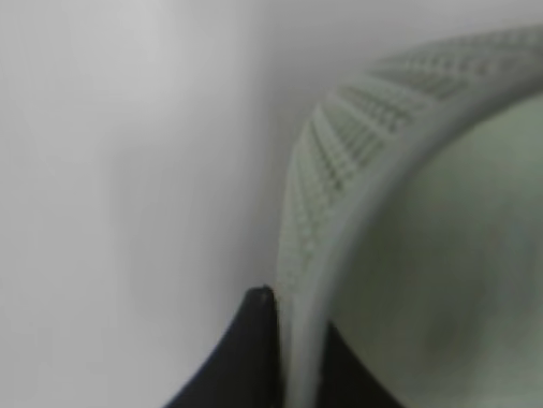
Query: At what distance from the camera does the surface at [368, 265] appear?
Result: around 17.2 centimetres
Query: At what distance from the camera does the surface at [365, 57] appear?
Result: around 18.7 centimetres
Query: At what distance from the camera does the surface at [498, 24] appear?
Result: around 18.2 centimetres
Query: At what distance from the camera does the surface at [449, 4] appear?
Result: around 18.1 centimetres
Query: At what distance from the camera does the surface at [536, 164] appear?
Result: around 16.5 centimetres
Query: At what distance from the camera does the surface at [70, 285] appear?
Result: around 22.1 centimetres
